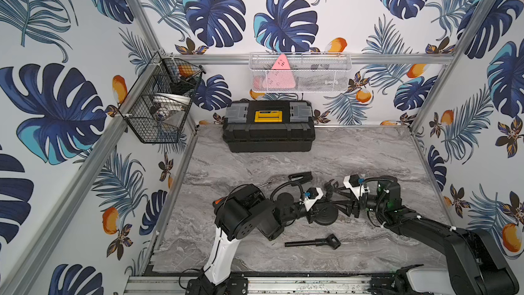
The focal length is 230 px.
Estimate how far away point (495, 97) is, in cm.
76.2
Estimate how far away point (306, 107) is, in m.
1.077
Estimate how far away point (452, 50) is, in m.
0.935
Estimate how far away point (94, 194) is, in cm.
64.6
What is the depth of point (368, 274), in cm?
80.6
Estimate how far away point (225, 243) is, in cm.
56.4
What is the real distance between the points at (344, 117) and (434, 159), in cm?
47.3
